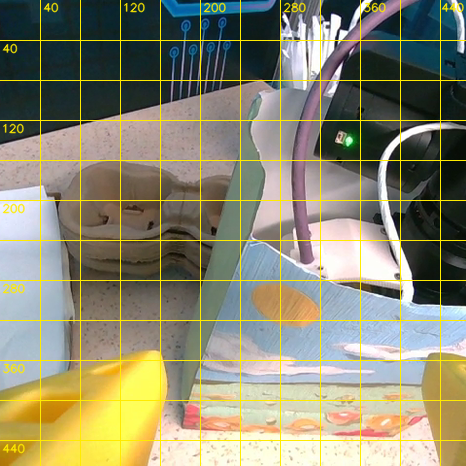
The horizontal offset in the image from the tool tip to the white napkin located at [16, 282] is 24 centimeters to the left.
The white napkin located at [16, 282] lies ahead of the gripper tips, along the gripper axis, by 20 centimeters.
